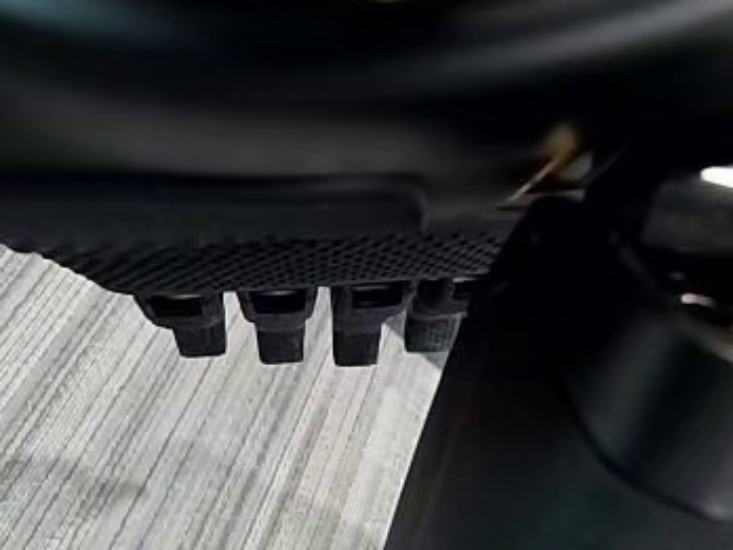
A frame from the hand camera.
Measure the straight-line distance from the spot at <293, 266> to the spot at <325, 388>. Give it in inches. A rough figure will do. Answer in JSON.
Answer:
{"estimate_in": 25}
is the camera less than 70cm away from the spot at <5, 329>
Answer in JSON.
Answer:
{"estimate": true}
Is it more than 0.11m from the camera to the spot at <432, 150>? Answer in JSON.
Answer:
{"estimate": false}
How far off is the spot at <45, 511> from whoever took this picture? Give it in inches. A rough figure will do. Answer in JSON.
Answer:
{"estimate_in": 19}
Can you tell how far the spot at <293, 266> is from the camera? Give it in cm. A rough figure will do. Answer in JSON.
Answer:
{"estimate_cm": 9}
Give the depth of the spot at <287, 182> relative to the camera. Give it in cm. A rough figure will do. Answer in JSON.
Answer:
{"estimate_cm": 6}
